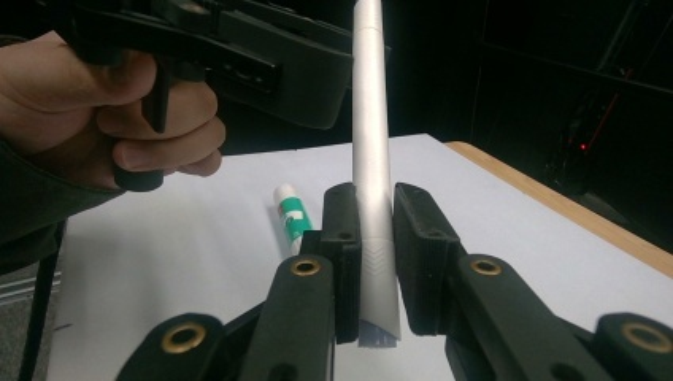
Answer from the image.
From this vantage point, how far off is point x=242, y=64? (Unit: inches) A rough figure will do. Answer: 4 in.
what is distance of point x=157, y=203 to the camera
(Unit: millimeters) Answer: 333 mm.
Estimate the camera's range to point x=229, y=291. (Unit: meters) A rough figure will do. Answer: 0.26 m.
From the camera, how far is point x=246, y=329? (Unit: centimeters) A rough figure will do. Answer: 6 cm.
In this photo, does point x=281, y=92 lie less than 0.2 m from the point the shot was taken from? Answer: Yes.
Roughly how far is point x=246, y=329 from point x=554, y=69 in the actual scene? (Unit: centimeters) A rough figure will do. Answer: 131 cm.
